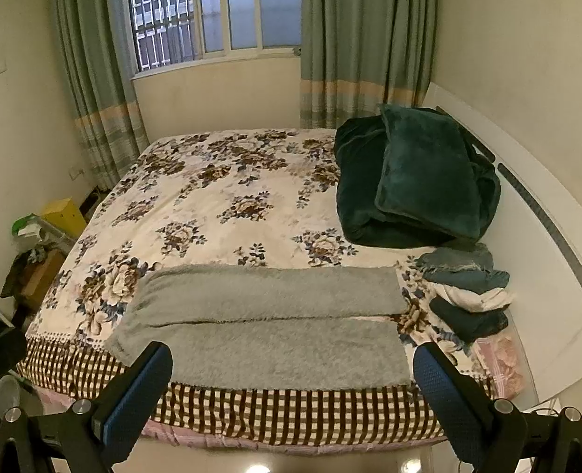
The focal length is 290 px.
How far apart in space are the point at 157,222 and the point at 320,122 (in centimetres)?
128.5

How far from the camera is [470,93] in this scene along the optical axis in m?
1.132

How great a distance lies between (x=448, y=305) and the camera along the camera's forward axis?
0.801 metres

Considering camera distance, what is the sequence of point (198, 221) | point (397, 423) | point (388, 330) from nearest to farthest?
1. point (397, 423)
2. point (388, 330)
3. point (198, 221)

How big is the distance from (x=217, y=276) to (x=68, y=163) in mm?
1942

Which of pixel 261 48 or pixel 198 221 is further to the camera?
pixel 261 48

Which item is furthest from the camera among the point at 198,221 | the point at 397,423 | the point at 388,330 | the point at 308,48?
the point at 308,48

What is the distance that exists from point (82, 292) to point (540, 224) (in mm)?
1654

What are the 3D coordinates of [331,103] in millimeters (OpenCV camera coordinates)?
(264, -895, 1780)

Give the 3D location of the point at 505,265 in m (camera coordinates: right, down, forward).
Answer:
(0.814, 0.092, 0.876)

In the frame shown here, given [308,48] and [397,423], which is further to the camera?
[308,48]

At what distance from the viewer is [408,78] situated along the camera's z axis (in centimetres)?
157.4

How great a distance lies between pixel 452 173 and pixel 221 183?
3.236ft

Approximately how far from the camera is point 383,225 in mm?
961

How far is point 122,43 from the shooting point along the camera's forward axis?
1500mm

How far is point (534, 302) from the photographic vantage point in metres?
0.694

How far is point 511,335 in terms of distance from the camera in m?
0.732

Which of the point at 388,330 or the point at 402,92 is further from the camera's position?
the point at 402,92

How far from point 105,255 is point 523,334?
1603 mm

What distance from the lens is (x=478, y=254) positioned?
2.974 feet

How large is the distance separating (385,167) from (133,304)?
950 millimetres

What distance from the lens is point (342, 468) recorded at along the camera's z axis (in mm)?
789

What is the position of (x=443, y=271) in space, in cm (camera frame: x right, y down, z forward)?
(50.5, 11.0, 85.8)
